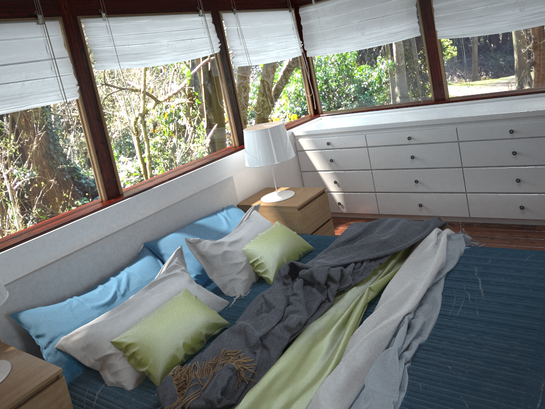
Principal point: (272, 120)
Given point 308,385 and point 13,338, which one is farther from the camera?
point 13,338

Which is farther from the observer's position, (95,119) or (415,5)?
(415,5)

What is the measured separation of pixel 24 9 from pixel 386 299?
2543 millimetres

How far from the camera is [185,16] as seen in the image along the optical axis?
3694 mm

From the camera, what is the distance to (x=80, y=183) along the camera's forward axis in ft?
9.45

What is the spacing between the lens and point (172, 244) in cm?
298

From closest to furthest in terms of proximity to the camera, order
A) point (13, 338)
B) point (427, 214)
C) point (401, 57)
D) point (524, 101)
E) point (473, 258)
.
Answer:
point (13, 338), point (473, 258), point (524, 101), point (427, 214), point (401, 57)

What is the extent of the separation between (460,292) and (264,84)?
2.70 meters

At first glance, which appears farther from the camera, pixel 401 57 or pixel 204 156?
pixel 401 57

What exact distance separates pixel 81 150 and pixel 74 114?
0.76 feet

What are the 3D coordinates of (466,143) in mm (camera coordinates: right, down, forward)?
(1513, 182, 3622)

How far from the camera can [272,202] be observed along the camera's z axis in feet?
11.9

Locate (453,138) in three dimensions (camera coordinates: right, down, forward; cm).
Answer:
(143, 15, 367)

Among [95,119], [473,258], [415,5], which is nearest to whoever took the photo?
[473,258]

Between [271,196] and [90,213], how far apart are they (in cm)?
144

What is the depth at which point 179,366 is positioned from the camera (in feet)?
6.85

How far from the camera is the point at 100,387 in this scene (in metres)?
2.10

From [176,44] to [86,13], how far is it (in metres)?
0.73

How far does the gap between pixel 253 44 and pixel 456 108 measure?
1.90m

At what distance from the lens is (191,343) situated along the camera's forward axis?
2161mm

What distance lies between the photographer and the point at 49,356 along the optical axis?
7.25 feet

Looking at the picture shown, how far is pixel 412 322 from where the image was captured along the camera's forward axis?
2021mm

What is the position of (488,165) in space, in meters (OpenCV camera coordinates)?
(1.66, 0.35, 3.56)
